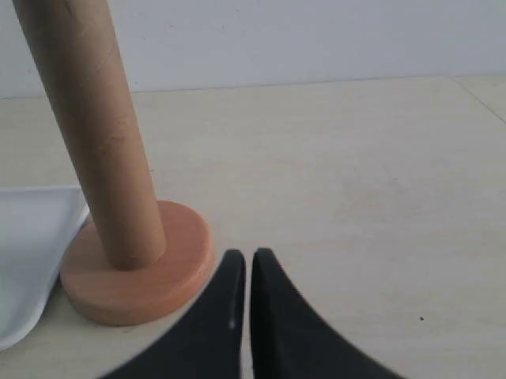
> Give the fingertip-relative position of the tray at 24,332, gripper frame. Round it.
0.16 metres left, 0.14 metres down, 0.13 metres forward
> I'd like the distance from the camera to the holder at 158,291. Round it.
0.29 metres
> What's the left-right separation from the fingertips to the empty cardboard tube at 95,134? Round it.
0.09 metres left
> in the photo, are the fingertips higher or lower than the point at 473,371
higher
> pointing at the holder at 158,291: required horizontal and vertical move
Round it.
0.07 metres left, 0.11 metres down
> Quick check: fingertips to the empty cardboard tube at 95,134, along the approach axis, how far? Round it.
0.14 metres
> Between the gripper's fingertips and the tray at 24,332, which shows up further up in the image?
the gripper's fingertips
